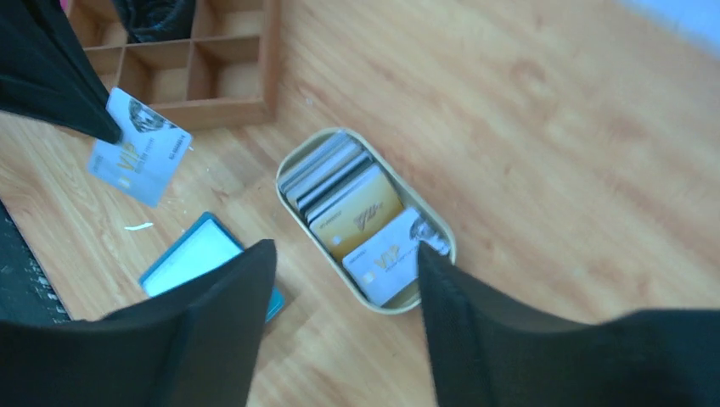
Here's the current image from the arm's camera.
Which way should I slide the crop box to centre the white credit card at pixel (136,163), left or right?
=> left
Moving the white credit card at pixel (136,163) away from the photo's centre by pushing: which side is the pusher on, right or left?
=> right
